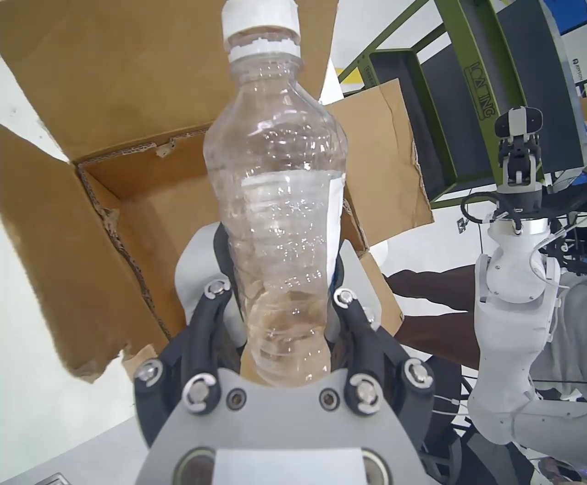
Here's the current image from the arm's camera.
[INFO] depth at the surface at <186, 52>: 18.2 cm
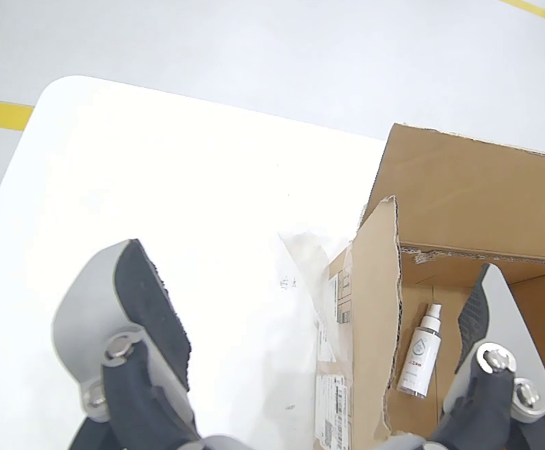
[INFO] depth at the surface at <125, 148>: 52.0 cm
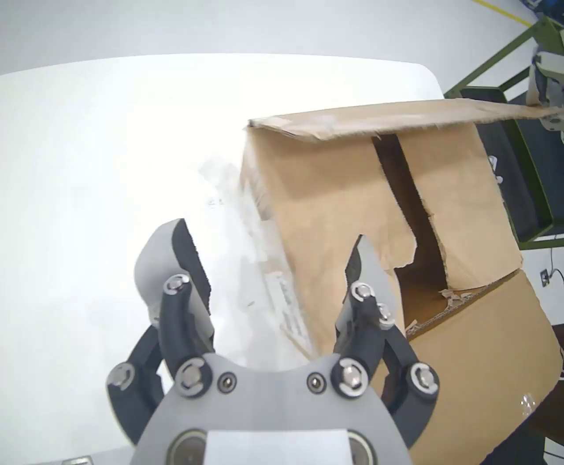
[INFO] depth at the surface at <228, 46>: 107.1 cm
